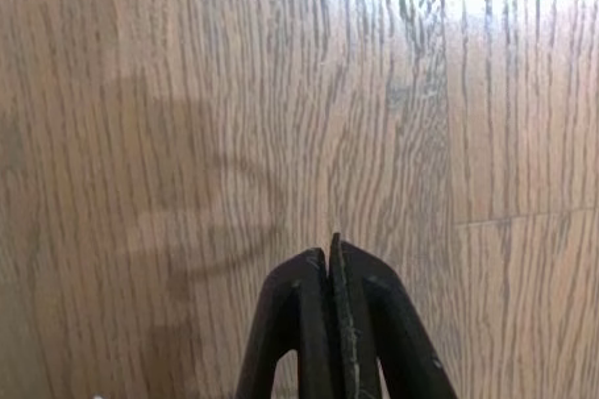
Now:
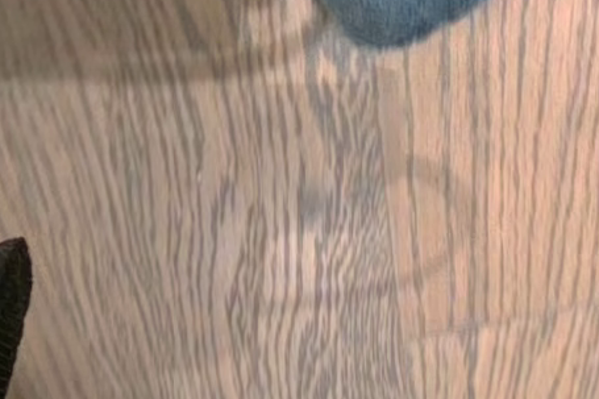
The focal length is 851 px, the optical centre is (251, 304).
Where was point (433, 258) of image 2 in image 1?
[478, 150]
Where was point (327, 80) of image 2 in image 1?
out of view
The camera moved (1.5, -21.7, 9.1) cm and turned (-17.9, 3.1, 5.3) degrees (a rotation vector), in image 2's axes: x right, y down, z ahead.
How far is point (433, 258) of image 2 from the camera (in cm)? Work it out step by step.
In image 1: (478, 150)
Lens distortion: small
Without the rotation = (478, 150) rotated by (17.9, -3.1, -5.3) degrees = (423, -168)
Shift in y = -168 - 258 = -426 px
Pixels from centre = -168 - 304 = -472 px
Depth = (focal length × move down - pixels from centre × move ahead) / shift = (851 × (-21.7) - (-472) × 9.1) / (-426) = (-18466.7 - (-4295.2)) / (-426) = -14171.5 / (-426) = 33.3 cm
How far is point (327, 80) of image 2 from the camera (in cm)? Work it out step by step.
In image 1: out of view, so can't triangulate
Depth ≈ 27.7 cm
